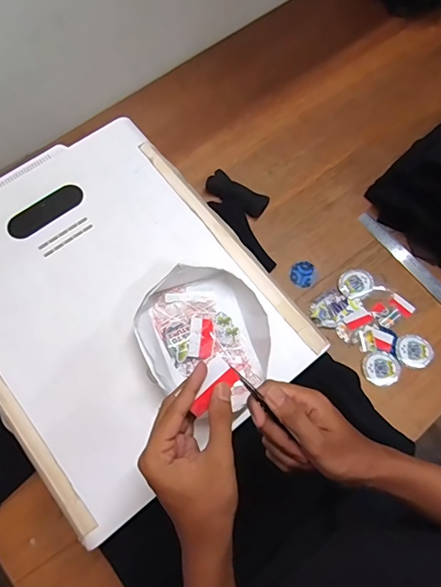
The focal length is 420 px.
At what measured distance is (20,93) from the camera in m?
1.081

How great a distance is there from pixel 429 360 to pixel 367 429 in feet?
0.585

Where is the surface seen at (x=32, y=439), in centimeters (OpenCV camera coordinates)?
(-23.9, 18.6, 53.9)

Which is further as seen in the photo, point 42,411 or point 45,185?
point 45,185

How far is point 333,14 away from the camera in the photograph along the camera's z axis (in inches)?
40.32

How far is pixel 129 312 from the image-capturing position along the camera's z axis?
597 mm

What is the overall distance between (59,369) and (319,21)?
0.989 meters

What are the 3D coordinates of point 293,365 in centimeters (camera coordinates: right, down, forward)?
(9.8, 9.6, 56.7)

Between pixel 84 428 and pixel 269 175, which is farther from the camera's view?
pixel 269 175

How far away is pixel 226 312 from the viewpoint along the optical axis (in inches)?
23.40

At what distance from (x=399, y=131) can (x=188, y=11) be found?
1.734ft

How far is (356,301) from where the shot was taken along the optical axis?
0.789 m

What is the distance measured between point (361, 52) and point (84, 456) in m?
1.024

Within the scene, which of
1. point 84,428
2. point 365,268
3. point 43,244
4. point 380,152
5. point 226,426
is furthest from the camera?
point 380,152

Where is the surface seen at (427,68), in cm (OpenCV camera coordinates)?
(48.1, -52.3, 98.1)

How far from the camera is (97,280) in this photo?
0.616 m

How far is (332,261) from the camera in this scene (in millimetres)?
818

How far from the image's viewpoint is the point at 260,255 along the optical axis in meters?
0.816

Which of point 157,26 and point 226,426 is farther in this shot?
point 157,26

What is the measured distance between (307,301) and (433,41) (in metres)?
0.732

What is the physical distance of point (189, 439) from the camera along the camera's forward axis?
39.8 cm

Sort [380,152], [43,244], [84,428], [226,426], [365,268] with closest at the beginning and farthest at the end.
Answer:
[226,426], [84,428], [43,244], [365,268], [380,152]
